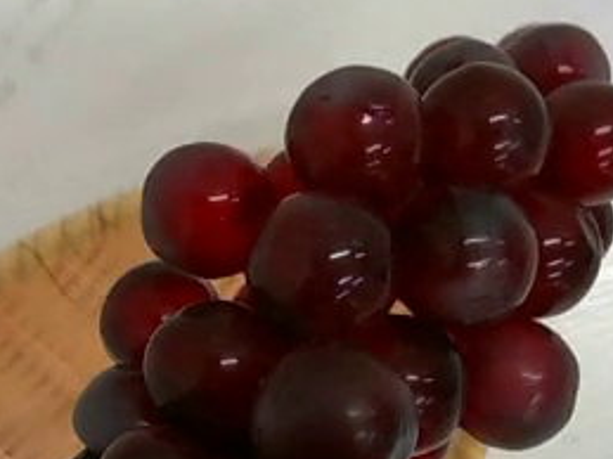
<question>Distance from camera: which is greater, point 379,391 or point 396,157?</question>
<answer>It would be point 396,157.</answer>
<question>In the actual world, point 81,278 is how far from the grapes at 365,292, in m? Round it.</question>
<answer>I'd say 0.21 m.</answer>
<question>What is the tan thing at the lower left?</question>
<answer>It's a tan, wood-like object with a curved edge, partly hidden.</answer>
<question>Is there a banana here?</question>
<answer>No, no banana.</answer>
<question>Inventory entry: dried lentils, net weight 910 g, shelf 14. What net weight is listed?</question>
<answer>910 g</answer>
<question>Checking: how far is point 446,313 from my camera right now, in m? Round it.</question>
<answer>About 0.14 m from the camera.</answer>
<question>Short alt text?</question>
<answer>Bunch of glossy dark red grapes</answer>
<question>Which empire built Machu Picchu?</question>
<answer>The Inca Empire</answer>
